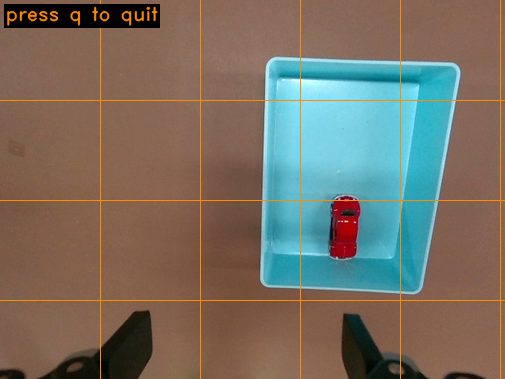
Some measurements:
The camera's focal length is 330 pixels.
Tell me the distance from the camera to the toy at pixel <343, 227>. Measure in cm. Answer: 51.8 centimeters
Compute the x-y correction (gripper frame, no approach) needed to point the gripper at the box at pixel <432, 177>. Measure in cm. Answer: right: 23.6 centimeters and up: 6.2 centimeters
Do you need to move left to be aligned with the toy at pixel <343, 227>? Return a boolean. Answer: false
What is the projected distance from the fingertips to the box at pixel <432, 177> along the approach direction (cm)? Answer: 29.2 centimeters
